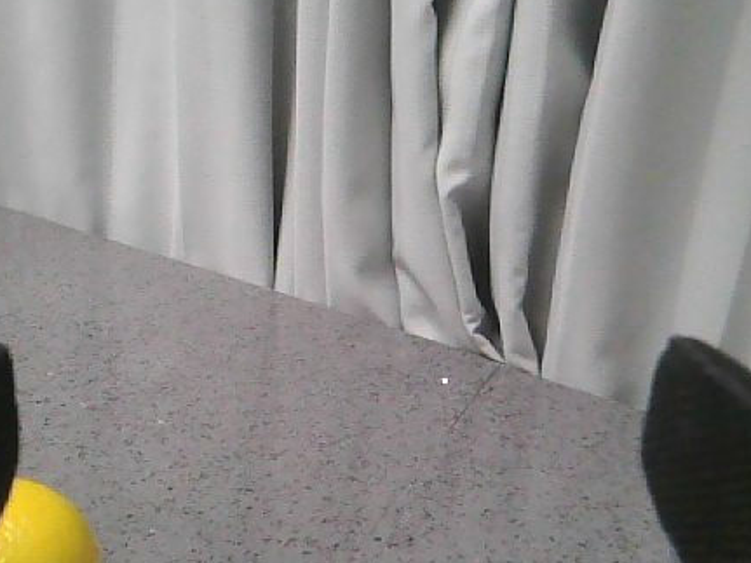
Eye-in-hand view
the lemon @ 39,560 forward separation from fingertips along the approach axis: 14.7cm
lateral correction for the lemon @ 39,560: left: 11.0cm
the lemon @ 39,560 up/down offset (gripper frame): down: 17.3cm
